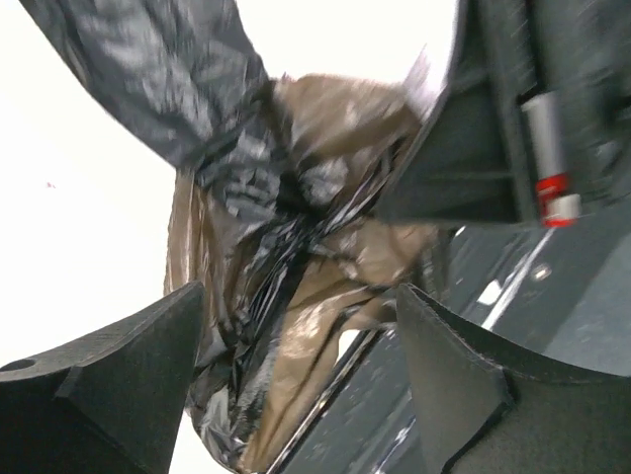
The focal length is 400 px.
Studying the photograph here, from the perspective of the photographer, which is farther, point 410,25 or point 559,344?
point 559,344

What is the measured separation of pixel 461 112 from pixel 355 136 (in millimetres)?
78

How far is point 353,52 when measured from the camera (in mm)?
251

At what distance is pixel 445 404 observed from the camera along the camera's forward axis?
93mm

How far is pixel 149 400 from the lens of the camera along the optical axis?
0.325 feet

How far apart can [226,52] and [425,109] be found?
13.3cm

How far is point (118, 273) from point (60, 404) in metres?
0.189

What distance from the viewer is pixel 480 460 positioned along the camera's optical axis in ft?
0.242

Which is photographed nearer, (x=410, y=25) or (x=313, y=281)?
(x=313, y=281)

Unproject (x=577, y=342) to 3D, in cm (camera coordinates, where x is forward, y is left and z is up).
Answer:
(31.5, -21.3, -8.6)

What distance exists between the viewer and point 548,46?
0.387 feet

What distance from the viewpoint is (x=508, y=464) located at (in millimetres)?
66

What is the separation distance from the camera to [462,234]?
28.5 cm

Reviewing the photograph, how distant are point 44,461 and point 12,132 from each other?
21.8cm

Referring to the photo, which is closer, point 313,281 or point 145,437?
point 145,437

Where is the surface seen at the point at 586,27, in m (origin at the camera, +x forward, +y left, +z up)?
(0.113, -0.078, 0.060)

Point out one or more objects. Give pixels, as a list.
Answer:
- crumpled bag [285, 248]

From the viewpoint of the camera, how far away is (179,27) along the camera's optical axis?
0.736 feet
